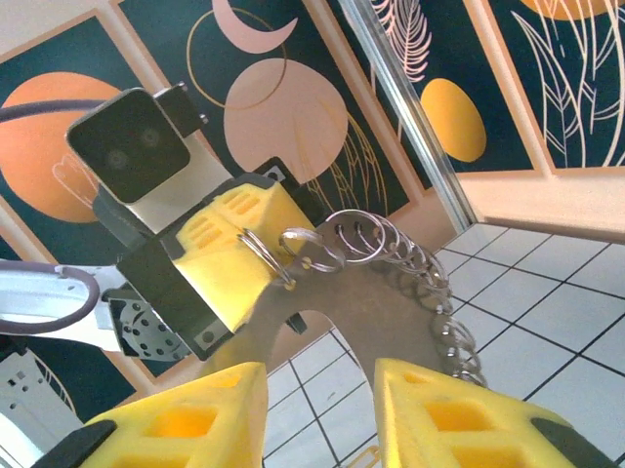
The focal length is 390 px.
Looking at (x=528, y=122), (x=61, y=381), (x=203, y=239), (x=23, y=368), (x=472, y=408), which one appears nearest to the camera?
(x=472, y=408)

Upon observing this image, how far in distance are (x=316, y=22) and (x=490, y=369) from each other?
0.696m

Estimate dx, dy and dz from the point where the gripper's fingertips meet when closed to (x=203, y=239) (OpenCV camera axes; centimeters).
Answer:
(-4.2, -3.4, 4.9)

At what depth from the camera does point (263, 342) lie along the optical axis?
0.123 meters

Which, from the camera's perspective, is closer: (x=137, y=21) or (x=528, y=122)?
(x=528, y=122)

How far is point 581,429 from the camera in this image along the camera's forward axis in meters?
0.368

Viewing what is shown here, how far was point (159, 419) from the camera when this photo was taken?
2.66 inches

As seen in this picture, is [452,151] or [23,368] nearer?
[23,368]

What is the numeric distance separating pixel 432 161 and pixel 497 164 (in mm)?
160

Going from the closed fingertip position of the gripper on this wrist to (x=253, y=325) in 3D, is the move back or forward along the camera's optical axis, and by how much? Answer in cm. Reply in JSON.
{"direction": "forward", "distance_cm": 3.0}

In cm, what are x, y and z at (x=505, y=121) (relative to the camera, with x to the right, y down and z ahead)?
(32.3, -19.5, 64.1)

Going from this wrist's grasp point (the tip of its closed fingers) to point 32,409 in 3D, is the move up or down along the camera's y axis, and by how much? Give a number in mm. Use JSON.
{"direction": "down", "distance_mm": 143}

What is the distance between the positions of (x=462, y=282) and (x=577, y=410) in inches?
12.43

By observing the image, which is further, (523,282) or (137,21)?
(137,21)

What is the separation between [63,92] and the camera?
663 millimetres

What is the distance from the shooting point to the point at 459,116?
28.80 inches

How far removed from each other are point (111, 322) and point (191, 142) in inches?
6.85

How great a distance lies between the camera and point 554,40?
491 mm

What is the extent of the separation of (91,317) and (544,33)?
1.997 ft

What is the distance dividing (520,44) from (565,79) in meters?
0.080

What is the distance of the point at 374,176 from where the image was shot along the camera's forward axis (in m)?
0.847

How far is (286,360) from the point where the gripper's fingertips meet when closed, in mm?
761

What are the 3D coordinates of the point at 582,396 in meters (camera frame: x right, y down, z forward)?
(0.279, 0.164, 0.394)

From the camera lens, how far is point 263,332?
123 millimetres

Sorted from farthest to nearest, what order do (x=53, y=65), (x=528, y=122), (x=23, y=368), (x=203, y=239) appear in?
1. (x=53, y=65)
2. (x=528, y=122)
3. (x=23, y=368)
4. (x=203, y=239)

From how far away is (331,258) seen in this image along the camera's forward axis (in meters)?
0.130

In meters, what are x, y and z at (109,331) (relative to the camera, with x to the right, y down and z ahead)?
(-0.155, 0.072, 0.294)
